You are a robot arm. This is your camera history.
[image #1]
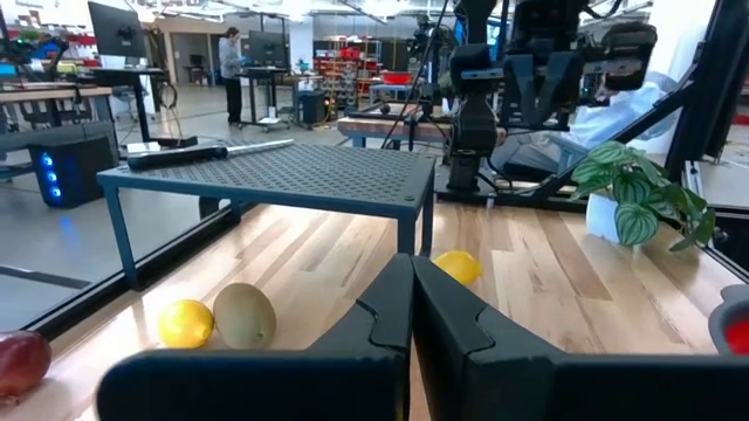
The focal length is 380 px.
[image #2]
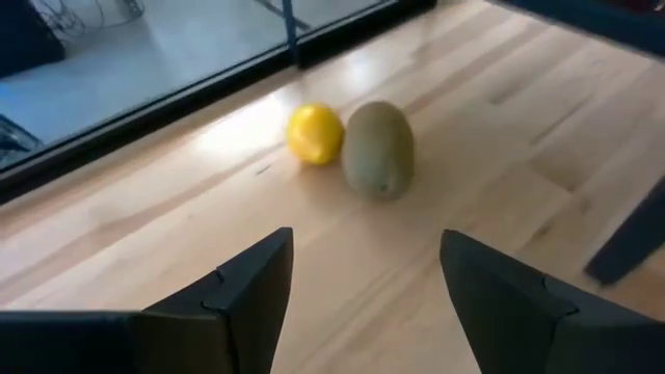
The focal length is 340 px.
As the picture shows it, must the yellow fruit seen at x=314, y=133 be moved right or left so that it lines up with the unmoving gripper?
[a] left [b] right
b
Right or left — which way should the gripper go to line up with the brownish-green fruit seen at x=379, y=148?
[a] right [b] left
a
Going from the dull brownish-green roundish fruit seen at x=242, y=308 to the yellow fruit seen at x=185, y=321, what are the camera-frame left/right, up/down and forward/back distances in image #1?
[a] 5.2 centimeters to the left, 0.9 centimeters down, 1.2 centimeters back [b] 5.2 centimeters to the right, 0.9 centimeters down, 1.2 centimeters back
a
